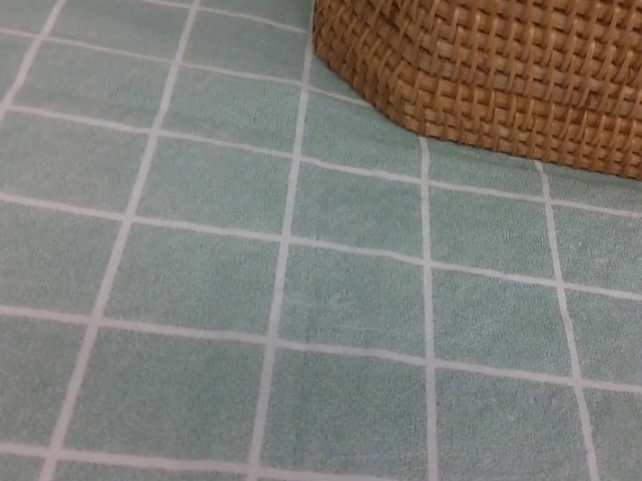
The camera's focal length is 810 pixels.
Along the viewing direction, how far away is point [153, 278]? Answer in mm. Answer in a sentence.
Seen from the camera, point [153, 278] lies at a depth of 250 mm.

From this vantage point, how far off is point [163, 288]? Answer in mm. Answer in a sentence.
Relative to the camera, point [163, 288] sits at a depth of 248 mm.

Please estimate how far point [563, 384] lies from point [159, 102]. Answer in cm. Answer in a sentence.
distance from point [563, 384] to point [159, 102] is roughly 17.4 cm

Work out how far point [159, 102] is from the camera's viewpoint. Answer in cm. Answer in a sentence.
The camera sees point [159, 102] at a depth of 30.5 cm.

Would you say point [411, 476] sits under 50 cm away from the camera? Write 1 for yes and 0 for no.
1

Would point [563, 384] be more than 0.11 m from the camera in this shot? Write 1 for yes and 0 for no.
1

